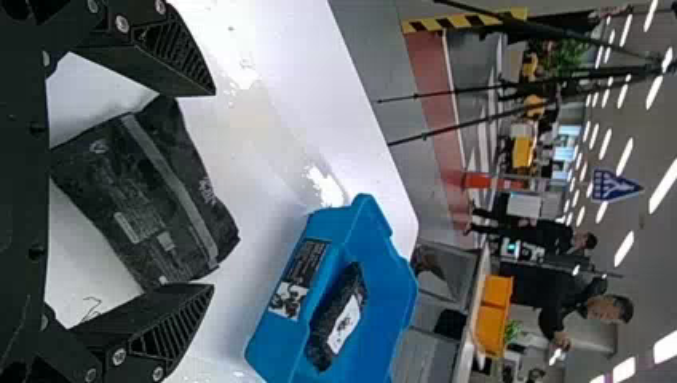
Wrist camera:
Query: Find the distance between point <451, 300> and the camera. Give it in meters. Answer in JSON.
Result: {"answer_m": 2.109}
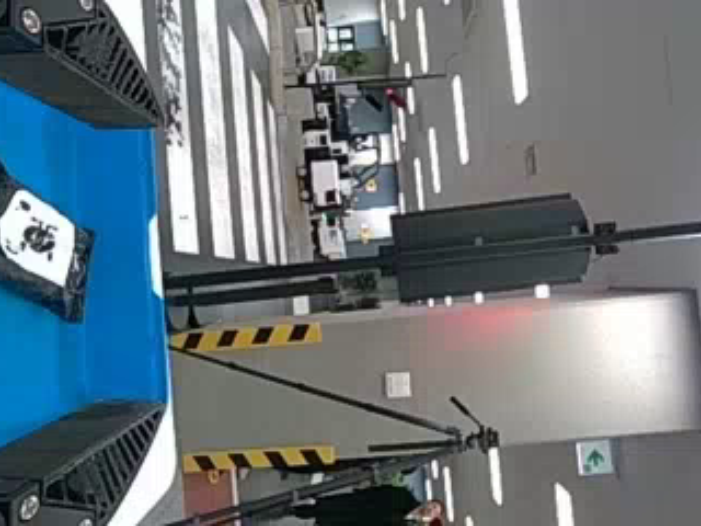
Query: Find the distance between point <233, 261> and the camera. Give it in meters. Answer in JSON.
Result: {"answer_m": 3.890}
